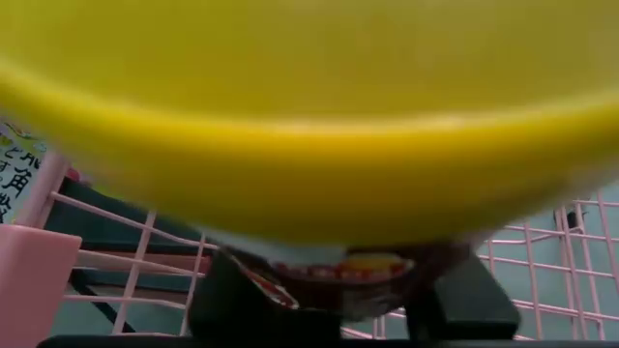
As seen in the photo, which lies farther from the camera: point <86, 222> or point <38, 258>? point <86, 222>
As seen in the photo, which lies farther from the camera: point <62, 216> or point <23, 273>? point <62, 216>
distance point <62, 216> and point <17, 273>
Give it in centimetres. 33.0
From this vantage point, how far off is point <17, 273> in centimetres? 11.8
